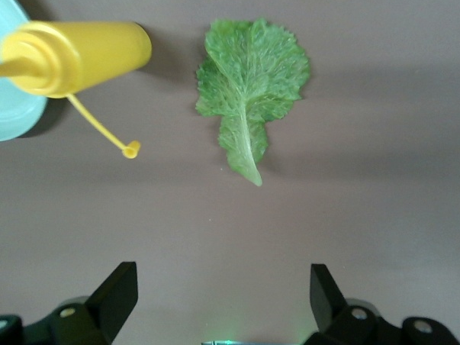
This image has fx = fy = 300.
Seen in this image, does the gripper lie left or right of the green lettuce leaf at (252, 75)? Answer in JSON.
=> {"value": "left"}
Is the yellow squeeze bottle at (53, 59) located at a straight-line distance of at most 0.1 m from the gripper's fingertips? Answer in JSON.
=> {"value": false}
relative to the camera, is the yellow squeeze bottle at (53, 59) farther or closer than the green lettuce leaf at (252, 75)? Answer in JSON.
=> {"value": "closer"}
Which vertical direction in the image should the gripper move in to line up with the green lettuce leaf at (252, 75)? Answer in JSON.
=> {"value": "up"}
